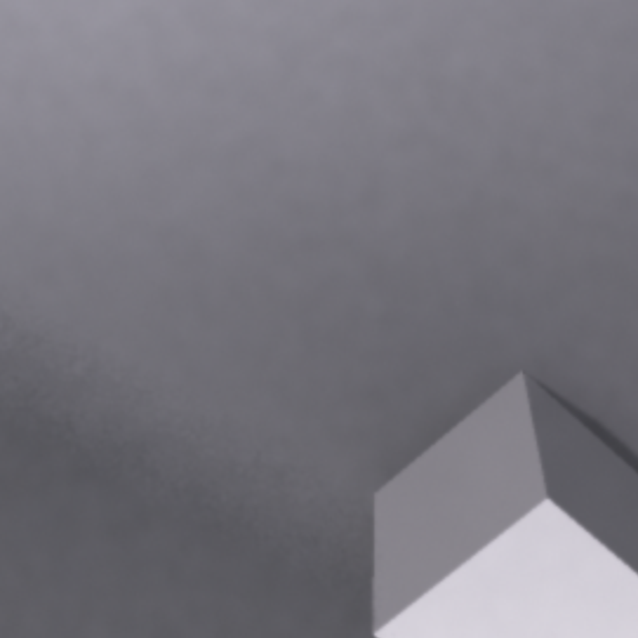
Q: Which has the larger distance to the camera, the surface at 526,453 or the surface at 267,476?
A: The surface at 267,476.
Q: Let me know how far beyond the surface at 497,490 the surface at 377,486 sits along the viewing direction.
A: 2.5 centimeters.
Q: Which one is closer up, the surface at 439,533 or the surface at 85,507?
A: The surface at 439,533.
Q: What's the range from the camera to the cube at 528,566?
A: 14.3 centimeters.
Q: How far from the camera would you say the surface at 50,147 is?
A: 15.0 centimeters.
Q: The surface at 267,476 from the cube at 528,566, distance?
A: 4.3 centimeters.
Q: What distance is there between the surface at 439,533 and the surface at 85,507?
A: 5.2 centimeters.
